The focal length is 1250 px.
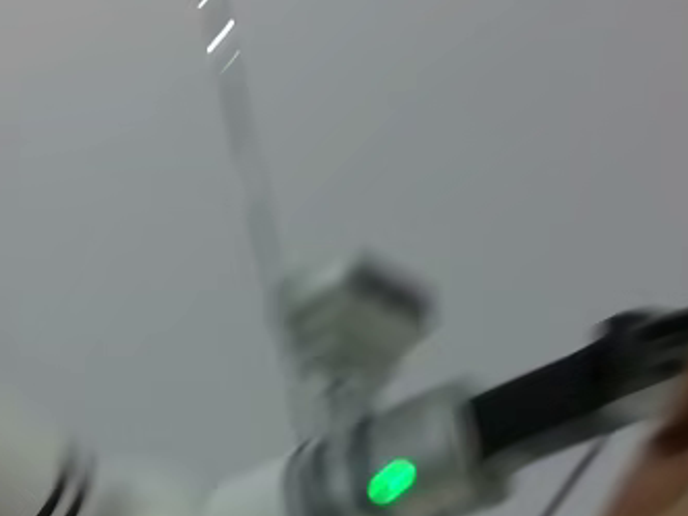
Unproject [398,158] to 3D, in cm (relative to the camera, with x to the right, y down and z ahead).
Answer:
(3.9, -7.1, 90.3)

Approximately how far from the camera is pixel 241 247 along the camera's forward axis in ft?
2.873

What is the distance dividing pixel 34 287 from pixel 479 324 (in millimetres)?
318

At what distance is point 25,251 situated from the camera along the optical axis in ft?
2.775

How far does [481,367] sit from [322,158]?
0.629 ft

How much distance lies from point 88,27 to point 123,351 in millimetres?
221

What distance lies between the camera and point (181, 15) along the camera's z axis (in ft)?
2.843

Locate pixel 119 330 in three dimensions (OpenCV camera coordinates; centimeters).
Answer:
(-15.5, 5.0, 85.8)

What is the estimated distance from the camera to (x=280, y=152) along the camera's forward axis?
883 mm

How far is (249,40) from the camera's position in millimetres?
878

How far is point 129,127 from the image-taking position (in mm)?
860

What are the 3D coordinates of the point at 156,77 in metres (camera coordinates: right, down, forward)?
(-0.128, -0.123, 0.863)

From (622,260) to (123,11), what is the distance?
401 mm

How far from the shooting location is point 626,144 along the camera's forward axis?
3.074ft

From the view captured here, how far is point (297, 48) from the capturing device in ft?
2.907

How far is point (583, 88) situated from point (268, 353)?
0.985 ft

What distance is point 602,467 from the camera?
93.3 centimetres

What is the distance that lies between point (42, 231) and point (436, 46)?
1.006ft
